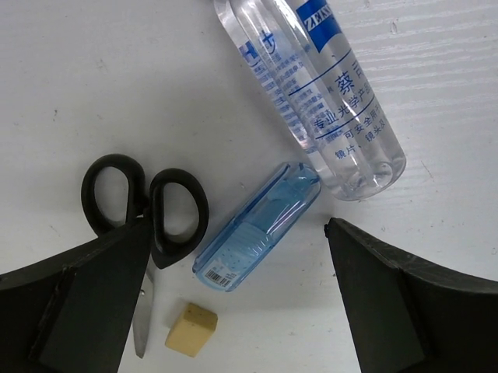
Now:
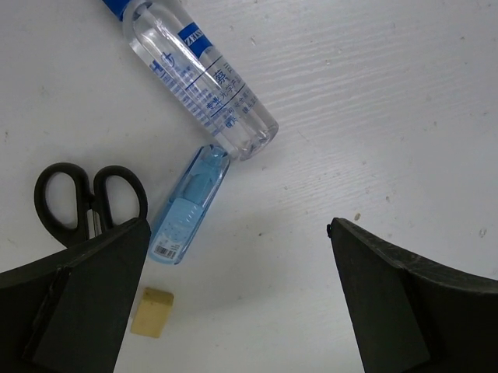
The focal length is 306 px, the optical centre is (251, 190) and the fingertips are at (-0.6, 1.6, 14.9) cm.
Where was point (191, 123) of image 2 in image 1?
[280, 130]
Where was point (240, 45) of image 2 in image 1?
[372, 31]
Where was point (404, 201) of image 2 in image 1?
out of view
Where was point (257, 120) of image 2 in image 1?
[378, 148]
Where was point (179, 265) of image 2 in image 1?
[231, 292]
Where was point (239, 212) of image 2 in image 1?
[315, 246]
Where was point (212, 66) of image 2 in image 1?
[336, 66]
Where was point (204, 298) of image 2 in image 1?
[251, 327]
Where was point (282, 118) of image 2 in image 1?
[408, 144]
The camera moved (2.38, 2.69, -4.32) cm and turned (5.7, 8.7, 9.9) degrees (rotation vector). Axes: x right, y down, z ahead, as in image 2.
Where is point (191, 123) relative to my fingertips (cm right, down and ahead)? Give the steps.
Match in image 1: (280, 130)
Lens distortion: small
Corrected for the turn = (280, 130) rotated by (-5.7, -8.7, -9.9) degrees = (226, 161)
Disparity in y = 161 − 123 = 38 px
Pixels from centre = 161 − 190 = -29 px
Depth = (focal length × move down − pixels from centre × move ahead) / disparity = (306 × 2.69 − (-29) × (-4.32)) / 38 = (823.14 − 125.28) / 38 = 697.86 / 38 = 18.4 cm
Right of the camera = (x − centre x) × depth / focal length = (191 − 251) × 18.4 / 306 = -3.6 cm
Down from the camera = (y − centre y) × depth / focal length = (123 − 190) × 18.4 / 306 = -4.0 cm
Offset = (right, down, depth) − fingertips = (-3.6, -4.0, 18.4) − (-0.6, 1.6, 14.9) = (-3.0, -5.6, 3.5) cm
Between the fingers? no
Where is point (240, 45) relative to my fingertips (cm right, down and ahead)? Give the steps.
Match in image 1: (372, 31)
Lens distortion: small
Corrected for the turn = (372, 31) rotated by (-5.7, -8.7, -9.9) degrees = (293, 60)
Disparity in x = 293 − 240 = 53 px
Pixels from centre = 293 − 251 = 42 px
Depth = (focal length × move right − pixels from centre × move ahead) / disparity = (306 × 2.38 − 42 × (-4.32)) / 53 = (728.28 − (-181.44)) / 53 = 909.72 / 53 = 17.2 cm
Right of the camera ≈ -0.6 cm
Down from the camera ≈ -8.3 cm
Offset = (right, down, depth) − fingertips = (-0.6, -8.3, 17.2) − (-0.6, 1.6, 14.9) = (0.0, -9.9, 2.3) cm
Between the fingers? no
